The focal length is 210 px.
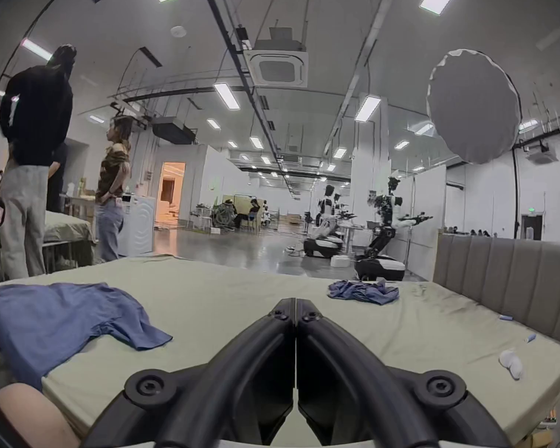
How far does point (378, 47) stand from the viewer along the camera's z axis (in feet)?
11.754

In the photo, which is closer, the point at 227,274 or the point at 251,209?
the point at 227,274

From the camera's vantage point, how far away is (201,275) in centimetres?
102.4

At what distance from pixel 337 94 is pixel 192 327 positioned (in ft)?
25.020

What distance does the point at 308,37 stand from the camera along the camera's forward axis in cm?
381.0

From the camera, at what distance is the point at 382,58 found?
154.60 inches

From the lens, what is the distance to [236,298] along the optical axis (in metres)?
0.810

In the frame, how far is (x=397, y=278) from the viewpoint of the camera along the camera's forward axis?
254.3 cm

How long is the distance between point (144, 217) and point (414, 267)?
4401mm

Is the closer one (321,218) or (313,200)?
(321,218)

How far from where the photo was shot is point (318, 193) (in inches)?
323.09

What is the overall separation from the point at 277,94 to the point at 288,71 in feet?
13.595

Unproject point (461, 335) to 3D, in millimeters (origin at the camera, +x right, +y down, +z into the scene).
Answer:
(617, 402, 474)

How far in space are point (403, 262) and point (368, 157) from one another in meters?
4.057

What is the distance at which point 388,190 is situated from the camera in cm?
282.0

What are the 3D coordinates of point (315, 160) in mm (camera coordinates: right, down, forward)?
(1500, -2750, 8729)

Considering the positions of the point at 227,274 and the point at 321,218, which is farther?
the point at 321,218

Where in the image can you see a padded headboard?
(516,276)
